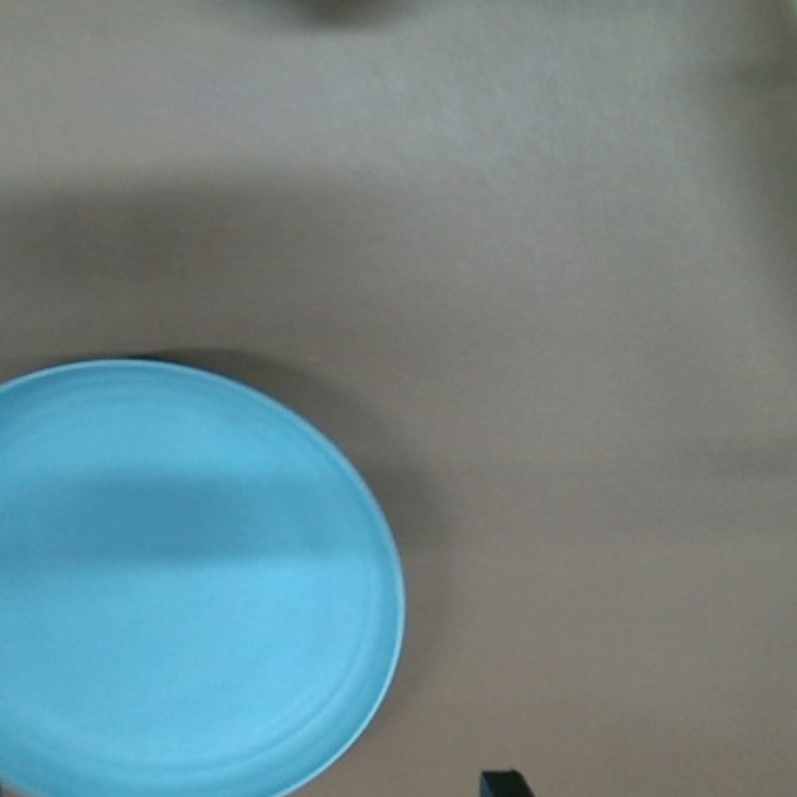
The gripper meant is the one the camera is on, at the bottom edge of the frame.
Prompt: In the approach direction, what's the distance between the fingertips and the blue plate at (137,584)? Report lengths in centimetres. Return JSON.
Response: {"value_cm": 16.8}

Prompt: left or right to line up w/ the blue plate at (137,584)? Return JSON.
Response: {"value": "left"}

